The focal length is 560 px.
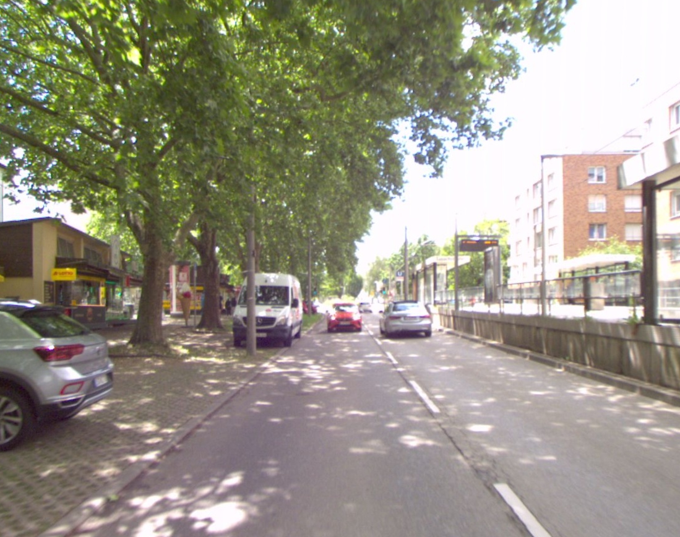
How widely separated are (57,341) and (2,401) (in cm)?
107

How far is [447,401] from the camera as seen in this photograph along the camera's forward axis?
898 centimetres

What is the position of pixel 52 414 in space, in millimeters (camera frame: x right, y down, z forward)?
(-2924, 1498, 5663)

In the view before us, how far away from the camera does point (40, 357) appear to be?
227 inches

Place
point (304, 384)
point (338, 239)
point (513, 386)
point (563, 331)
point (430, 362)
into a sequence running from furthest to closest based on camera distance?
point (338, 239), point (430, 362), point (563, 331), point (304, 384), point (513, 386)

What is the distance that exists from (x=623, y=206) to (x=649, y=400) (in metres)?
52.3

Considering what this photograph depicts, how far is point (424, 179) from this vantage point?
15870mm

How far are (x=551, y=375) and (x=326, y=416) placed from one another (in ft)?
18.3

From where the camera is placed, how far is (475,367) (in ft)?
42.6

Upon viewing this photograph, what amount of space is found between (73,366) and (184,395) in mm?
4344

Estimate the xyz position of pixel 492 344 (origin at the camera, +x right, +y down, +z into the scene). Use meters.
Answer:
(4.74, 2.41, 17.37)

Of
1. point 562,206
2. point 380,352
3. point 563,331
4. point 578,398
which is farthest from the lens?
point 562,206

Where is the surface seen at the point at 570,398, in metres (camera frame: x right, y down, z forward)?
(3.69, 2.10, 8.87)

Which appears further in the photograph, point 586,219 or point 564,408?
point 586,219

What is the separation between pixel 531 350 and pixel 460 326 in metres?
9.02

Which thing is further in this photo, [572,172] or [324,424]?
[572,172]

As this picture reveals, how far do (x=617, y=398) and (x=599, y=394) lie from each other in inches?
17.2

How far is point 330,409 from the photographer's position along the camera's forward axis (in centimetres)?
868

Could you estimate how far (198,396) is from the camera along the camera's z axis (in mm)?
9949

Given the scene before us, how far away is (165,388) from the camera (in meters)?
10.7

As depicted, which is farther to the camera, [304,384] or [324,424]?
[304,384]

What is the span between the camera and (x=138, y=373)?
12.6 meters

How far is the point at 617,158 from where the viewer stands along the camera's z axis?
54.7 meters
